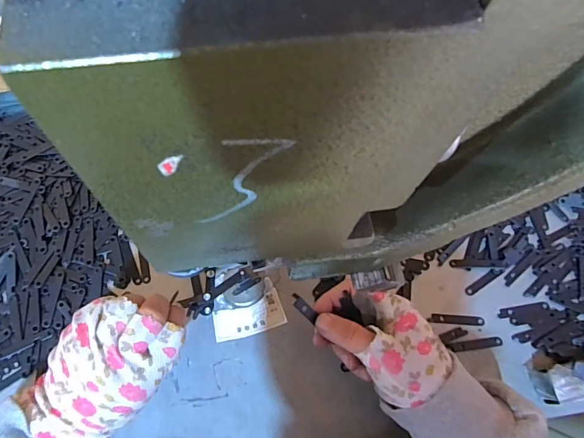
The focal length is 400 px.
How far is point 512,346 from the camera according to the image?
40.3 cm

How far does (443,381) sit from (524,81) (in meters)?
0.22

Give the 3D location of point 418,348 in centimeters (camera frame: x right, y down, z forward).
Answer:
(8.7, 9.1, 29.2)

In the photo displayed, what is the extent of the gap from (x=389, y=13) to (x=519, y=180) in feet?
0.35

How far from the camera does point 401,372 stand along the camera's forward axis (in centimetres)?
28.6

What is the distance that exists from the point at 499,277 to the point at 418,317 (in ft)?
0.52

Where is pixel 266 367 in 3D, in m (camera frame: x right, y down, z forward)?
(-0.026, 0.138, 0.373)

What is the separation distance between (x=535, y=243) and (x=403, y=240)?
333 millimetres

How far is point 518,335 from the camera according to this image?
40.8cm

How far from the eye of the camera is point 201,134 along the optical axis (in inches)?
3.19

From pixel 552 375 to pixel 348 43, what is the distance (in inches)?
16.27

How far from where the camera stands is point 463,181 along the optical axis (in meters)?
0.17

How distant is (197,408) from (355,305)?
0.17 metres

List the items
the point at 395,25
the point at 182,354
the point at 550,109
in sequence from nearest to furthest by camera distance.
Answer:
the point at 395,25, the point at 550,109, the point at 182,354

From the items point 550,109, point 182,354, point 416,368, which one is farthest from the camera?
point 182,354

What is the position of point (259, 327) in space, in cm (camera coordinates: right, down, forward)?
(-3.3, 10.4, 38.6)

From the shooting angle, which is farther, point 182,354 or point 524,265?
point 524,265

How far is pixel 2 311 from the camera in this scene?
358mm

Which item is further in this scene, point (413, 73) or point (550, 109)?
point (550, 109)

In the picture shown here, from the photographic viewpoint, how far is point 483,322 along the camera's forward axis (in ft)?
1.34

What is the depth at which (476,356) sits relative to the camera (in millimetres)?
397

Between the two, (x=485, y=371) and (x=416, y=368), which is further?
(x=485, y=371)

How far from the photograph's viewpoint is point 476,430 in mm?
285
